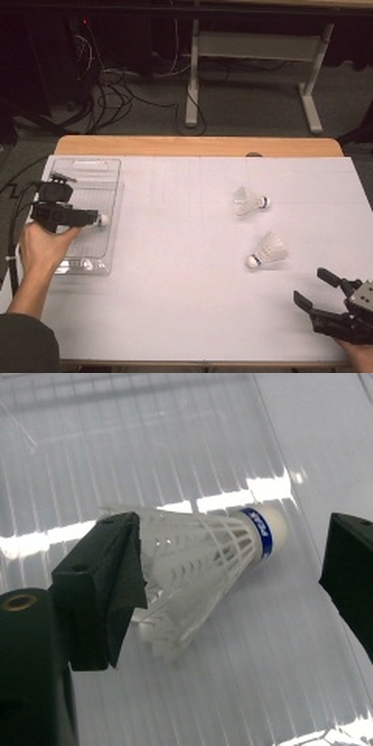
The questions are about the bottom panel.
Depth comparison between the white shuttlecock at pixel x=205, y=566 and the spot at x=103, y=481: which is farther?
the spot at x=103, y=481

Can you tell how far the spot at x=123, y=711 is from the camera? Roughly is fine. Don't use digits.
fifteen centimetres

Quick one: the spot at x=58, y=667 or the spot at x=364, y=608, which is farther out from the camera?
the spot at x=364, y=608

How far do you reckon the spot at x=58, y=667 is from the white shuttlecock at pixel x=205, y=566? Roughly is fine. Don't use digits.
nine centimetres

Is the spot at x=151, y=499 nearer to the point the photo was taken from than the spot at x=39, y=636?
no

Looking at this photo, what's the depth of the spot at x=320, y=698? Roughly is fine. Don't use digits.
sixteen centimetres

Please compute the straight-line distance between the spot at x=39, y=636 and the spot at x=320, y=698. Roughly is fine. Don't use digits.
fourteen centimetres

